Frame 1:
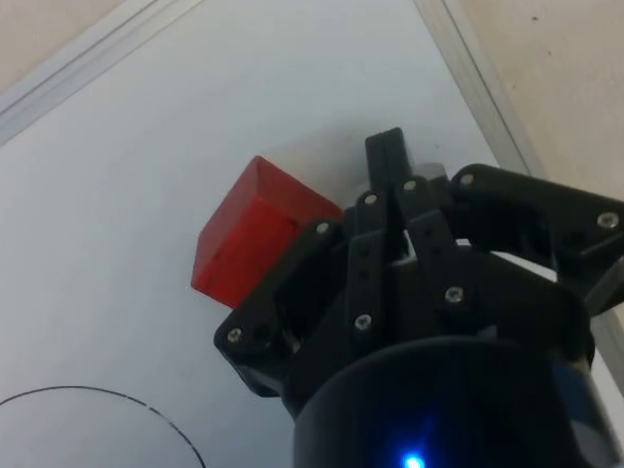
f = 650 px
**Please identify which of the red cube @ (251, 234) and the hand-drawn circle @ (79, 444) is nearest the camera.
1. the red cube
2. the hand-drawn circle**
1

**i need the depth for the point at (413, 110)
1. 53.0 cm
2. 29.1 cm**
2

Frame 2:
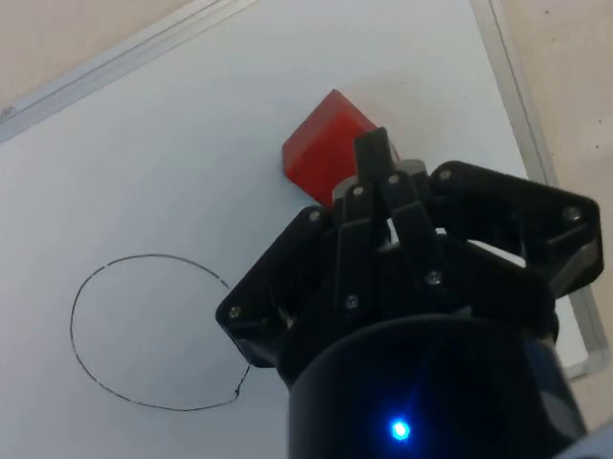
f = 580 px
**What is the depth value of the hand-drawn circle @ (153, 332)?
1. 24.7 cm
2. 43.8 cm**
2

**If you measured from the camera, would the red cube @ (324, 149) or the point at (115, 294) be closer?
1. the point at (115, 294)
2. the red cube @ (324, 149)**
2

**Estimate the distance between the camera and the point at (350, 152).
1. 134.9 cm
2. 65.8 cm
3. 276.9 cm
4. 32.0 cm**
4

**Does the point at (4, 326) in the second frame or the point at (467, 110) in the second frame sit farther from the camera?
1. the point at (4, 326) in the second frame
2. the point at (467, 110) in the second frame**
1

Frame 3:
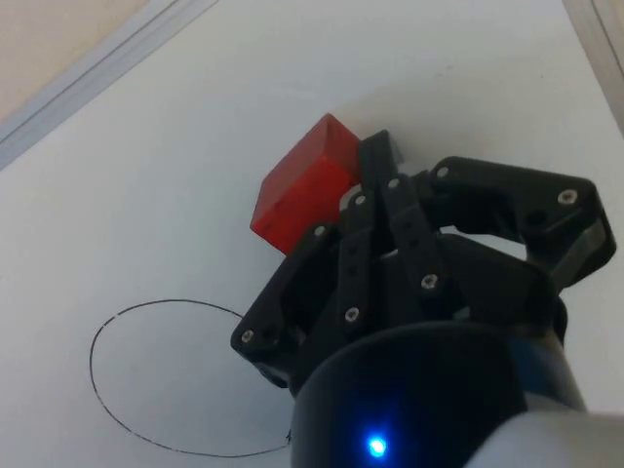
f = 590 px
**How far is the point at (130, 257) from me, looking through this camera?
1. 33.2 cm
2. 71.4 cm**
1

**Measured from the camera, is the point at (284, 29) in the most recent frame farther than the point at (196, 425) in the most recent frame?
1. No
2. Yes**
1

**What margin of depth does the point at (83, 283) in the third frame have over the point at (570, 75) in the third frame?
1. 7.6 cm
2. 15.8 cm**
1

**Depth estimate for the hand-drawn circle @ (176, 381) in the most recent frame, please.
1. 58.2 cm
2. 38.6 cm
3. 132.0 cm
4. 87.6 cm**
2

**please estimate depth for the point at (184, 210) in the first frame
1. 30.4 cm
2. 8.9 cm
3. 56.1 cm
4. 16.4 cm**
1

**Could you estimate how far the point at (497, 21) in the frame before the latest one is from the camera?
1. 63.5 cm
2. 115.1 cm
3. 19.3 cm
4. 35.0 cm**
4

